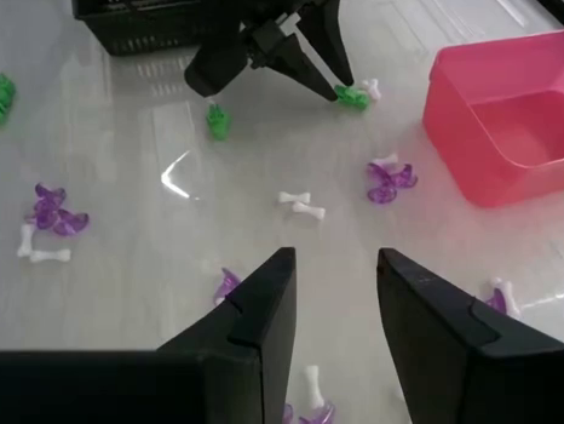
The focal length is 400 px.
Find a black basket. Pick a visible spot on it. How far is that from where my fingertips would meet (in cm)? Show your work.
Where the fingertips would meet: at (347, 270), depth ≈ 10.9 cm
Black basket: at (143, 19), depth ≈ 35.5 cm
Forward = object depth − fingertip depth = 35.5 − 10.9 = 24.6 cm
Right of the fingertips ≈ -16.1 cm
Down from the fingertips ≈ -18.4 cm
Distance = √(forward² + right² + down²) = √(24.6² + (-16.1)² + (-18.4)²) = 34.7 cm
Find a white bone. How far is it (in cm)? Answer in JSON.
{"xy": [301, 207], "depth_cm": 30.6}
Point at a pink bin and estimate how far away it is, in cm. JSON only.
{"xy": [554, 109], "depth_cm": 38.3}
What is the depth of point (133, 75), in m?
0.375
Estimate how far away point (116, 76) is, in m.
0.373
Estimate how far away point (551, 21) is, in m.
0.467
